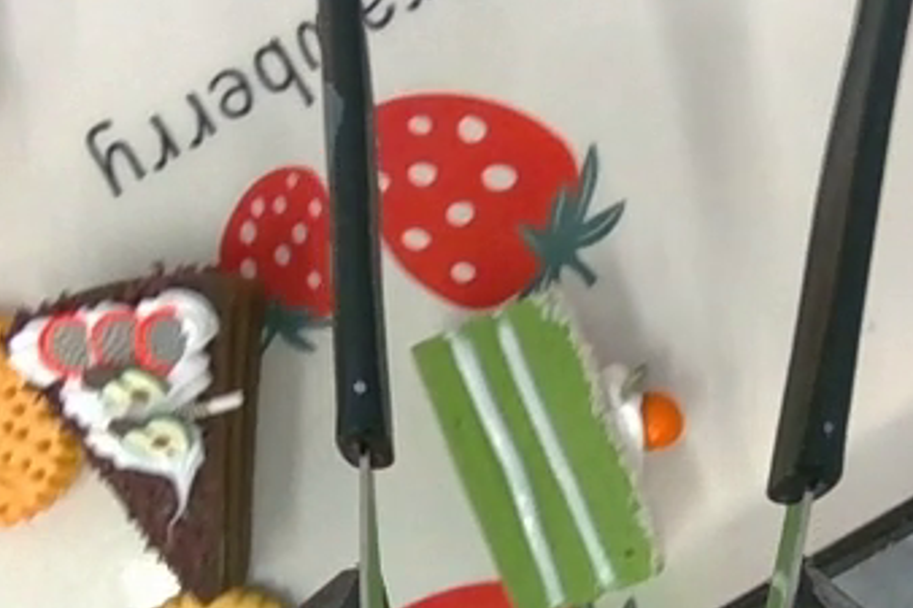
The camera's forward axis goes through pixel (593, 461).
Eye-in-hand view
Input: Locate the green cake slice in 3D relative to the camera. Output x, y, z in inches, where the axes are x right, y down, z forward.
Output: -0.4, -0.1, 9.6
